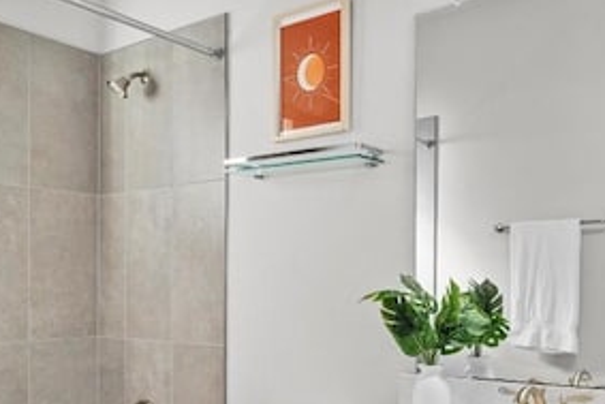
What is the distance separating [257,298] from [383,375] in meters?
0.58

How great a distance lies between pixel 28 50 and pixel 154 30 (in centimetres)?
67

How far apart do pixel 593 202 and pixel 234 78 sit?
4.62 ft

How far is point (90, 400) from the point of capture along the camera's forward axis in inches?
111

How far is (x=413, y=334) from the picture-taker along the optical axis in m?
1.60

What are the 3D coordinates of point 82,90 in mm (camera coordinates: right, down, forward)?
(-863, -428, 2983)

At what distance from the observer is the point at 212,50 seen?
2521 mm

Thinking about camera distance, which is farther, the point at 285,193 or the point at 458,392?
the point at 285,193

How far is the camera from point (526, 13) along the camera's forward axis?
1707 mm

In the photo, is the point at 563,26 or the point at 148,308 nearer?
the point at 563,26

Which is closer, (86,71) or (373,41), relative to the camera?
(373,41)

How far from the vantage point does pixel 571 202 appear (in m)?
1.55

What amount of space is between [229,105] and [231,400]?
3.43 ft

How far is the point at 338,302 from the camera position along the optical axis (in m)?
2.04

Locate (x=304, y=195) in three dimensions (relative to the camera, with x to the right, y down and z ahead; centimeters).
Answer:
(2, -1, 218)

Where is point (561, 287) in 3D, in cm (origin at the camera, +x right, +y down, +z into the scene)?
(64, 21, 153)

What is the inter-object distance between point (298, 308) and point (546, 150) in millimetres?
963

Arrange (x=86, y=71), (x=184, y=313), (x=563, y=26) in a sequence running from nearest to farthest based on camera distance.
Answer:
1. (x=563, y=26)
2. (x=184, y=313)
3. (x=86, y=71)

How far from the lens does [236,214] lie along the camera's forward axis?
2.41 m

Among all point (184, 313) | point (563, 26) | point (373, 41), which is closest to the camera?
point (563, 26)

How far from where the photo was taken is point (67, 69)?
2.95 metres

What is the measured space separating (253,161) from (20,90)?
108 cm

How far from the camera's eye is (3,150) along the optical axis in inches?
107
